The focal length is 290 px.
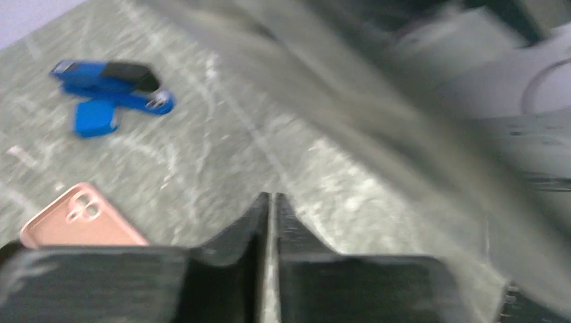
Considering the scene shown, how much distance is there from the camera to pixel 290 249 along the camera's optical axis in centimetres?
7.8

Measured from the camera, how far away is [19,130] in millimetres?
357

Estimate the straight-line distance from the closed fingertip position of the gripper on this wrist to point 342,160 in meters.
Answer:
0.219

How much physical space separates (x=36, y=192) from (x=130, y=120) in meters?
0.129

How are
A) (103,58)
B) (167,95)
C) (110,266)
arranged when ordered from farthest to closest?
(103,58), (167,95), (110,266)

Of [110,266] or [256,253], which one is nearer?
[110,266]

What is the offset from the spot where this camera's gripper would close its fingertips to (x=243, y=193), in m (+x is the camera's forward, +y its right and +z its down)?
(0.181, -0.041, 0.017)

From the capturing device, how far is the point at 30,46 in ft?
1.389

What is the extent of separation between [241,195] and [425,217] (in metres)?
0.209

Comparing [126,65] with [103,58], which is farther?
[103,58]

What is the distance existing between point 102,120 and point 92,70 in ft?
0.199

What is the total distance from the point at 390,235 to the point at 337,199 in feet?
0.222

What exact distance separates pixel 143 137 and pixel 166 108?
0.048 metres

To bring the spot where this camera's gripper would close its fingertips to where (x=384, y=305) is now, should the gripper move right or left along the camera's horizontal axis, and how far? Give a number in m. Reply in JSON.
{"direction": "right", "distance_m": 0.017}

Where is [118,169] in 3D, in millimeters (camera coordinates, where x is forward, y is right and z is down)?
(338, -195, 8)

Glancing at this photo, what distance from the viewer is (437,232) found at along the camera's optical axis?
31.7 centimetres

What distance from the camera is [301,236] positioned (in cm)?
9.0

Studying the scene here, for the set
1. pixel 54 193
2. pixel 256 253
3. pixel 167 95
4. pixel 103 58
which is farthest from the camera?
pixel 103 58

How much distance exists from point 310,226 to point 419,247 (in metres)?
0.118

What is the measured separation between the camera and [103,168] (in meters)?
0.338

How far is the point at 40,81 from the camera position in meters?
0.394

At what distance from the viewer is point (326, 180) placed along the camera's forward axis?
0.341m

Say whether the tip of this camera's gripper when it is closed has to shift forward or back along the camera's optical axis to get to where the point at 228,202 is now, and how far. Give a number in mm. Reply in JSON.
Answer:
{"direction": "forward", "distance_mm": 175}

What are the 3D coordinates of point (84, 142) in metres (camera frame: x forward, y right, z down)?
(0.353, -0.245, -0.025)

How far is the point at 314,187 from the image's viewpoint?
0.337 meters

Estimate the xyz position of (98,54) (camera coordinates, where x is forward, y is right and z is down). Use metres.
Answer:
(0.421, -0.272, -0.159)

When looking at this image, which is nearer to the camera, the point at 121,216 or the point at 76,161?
the point at 121,216
